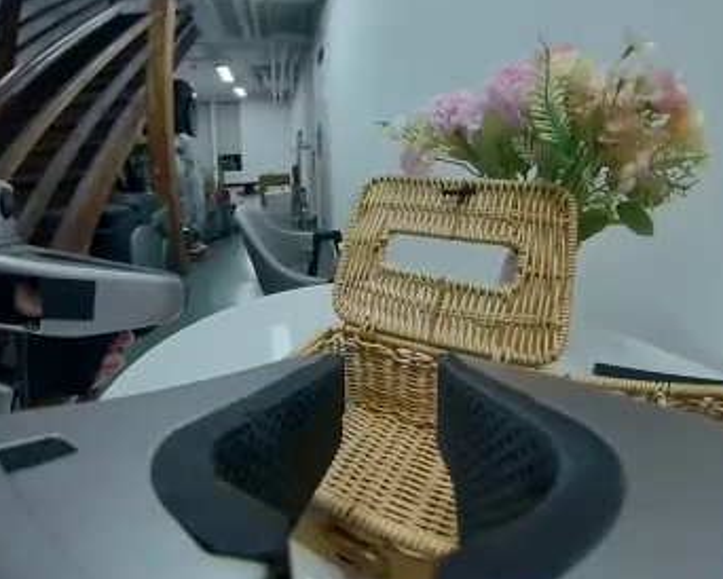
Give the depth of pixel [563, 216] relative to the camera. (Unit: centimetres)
About 19.7 centimetres.
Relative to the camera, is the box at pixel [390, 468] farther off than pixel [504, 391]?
Yes.
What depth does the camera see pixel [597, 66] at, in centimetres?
About 15.8 centimetres.
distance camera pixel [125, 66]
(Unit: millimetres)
About 1375 millimetres.
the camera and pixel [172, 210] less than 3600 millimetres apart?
Yes.
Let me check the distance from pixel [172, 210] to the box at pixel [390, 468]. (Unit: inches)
About 102.9 inches.
